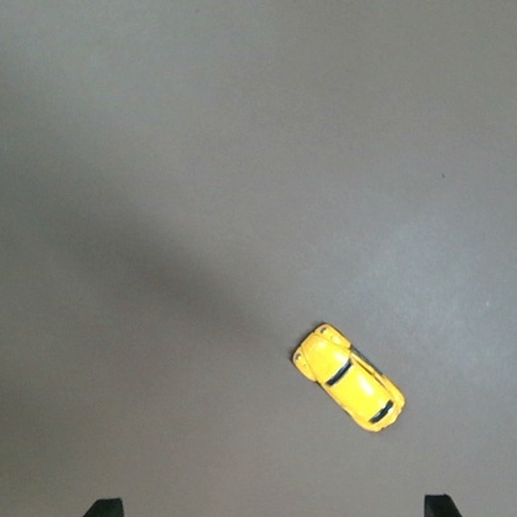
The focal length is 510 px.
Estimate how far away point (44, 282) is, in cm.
43.3
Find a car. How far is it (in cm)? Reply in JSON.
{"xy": [346, 379], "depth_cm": 41.7}
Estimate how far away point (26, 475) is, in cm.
45.3
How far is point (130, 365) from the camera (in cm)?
44.3
